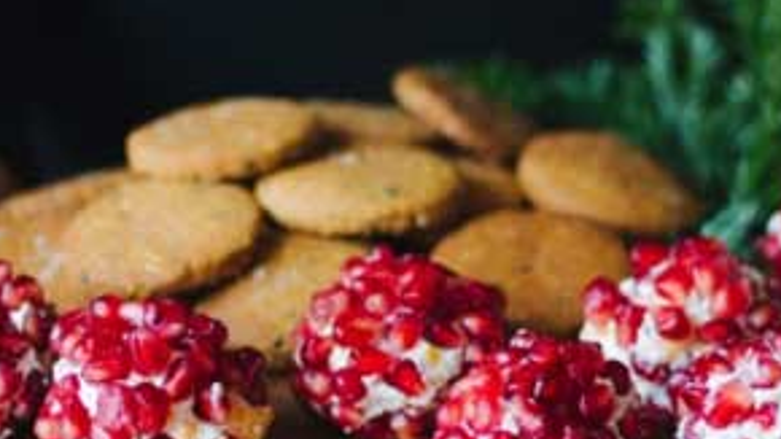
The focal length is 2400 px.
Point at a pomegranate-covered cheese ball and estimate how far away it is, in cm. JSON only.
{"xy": [149, 399], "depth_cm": 53.7}
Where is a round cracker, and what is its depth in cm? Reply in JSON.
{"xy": [160, 238], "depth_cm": 60.7}
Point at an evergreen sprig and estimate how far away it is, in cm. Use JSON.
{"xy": [709, 68], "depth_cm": 71.9}
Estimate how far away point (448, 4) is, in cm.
81.1
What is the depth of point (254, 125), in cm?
64.8
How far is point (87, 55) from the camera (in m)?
0.832
